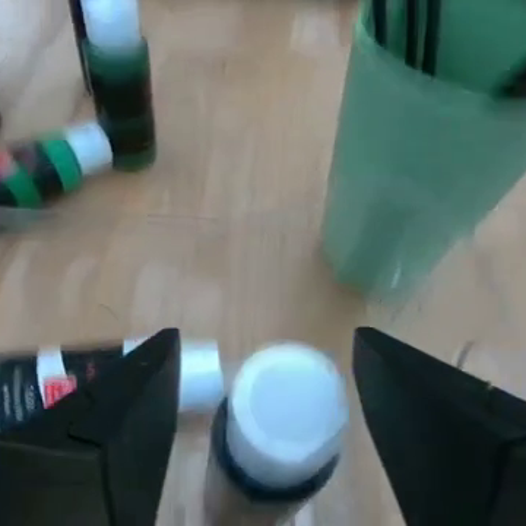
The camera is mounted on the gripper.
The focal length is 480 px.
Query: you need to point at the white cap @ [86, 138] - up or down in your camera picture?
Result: up
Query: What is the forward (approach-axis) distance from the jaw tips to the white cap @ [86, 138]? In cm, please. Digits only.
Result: 18.2
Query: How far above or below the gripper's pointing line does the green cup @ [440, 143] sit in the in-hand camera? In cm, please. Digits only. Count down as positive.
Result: -3.8
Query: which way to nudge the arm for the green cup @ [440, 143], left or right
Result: right
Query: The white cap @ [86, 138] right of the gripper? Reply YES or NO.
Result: NO
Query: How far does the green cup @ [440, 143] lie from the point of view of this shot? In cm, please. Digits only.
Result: 15.9
